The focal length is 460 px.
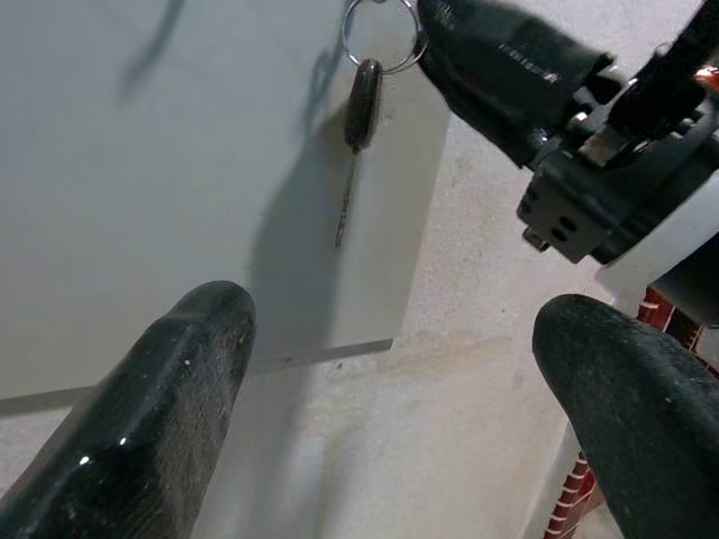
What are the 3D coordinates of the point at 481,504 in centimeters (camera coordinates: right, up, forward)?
(11.4, -23.3, 45.0)

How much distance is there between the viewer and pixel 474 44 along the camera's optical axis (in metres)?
0.147

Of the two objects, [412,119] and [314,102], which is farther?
[412,119]

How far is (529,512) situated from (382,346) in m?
0.390

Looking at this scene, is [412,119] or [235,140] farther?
[412,119]

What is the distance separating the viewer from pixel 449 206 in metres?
0.270

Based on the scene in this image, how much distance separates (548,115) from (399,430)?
0.251 metres

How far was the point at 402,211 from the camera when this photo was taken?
24.8 centimetres

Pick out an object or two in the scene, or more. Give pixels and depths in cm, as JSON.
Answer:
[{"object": "thin metal blade", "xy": [346, 202], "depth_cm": 22.4}]

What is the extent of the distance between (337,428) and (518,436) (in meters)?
0.231

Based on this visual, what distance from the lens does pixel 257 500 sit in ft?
0.899

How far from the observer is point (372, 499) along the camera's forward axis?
34.2 centimetres

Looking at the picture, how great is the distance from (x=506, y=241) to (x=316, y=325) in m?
0.150

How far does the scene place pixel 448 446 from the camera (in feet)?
1.228

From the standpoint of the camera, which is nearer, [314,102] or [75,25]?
[75,25]

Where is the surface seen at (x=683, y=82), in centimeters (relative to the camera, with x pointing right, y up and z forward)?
(8.1, 4.7, 11.6)

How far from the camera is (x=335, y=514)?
323mm

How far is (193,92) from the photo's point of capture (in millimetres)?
168
